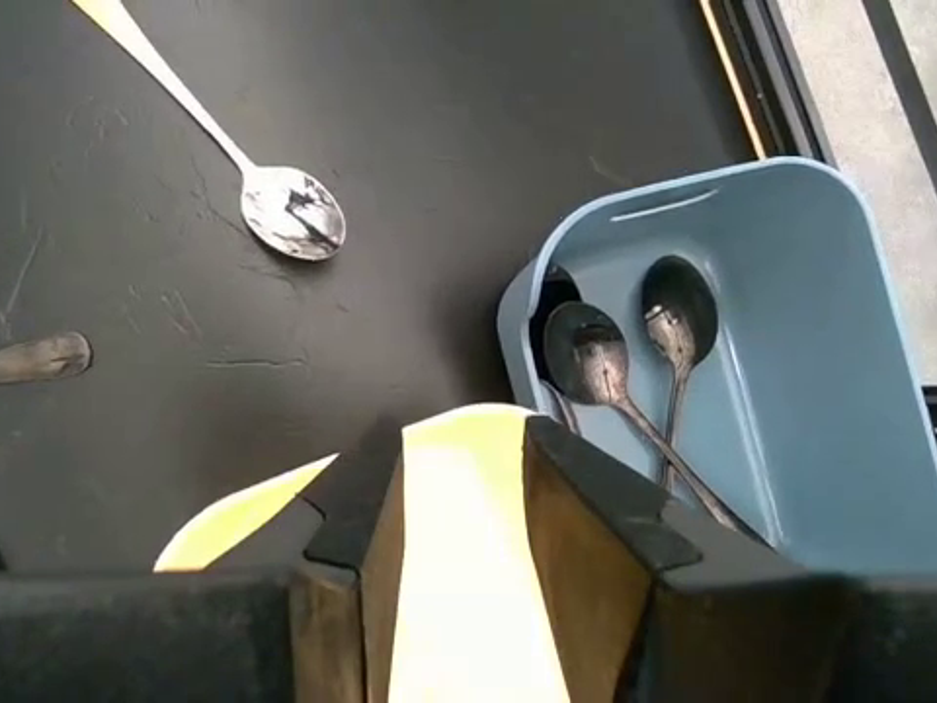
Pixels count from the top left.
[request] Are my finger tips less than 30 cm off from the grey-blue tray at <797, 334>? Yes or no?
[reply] yes
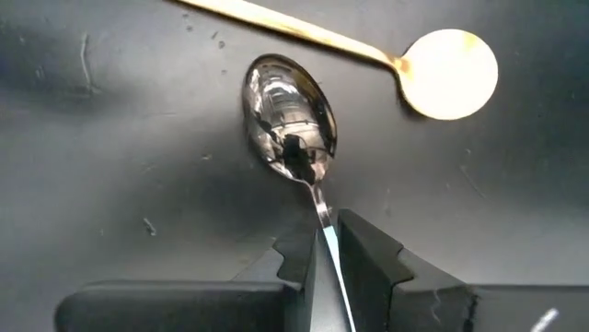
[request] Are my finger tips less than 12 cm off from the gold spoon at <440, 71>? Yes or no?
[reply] yes
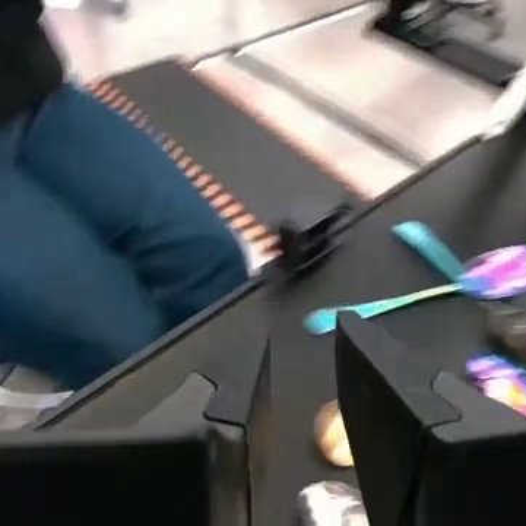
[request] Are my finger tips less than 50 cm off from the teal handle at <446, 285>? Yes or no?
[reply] yes
